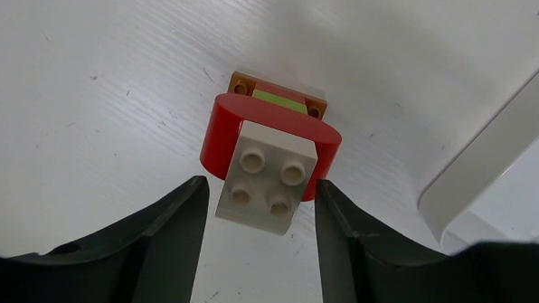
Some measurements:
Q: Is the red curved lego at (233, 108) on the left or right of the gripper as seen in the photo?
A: left
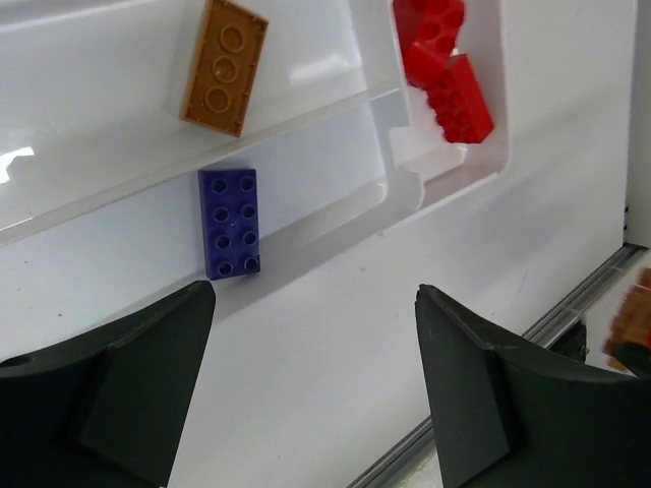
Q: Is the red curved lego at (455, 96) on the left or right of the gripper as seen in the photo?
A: right
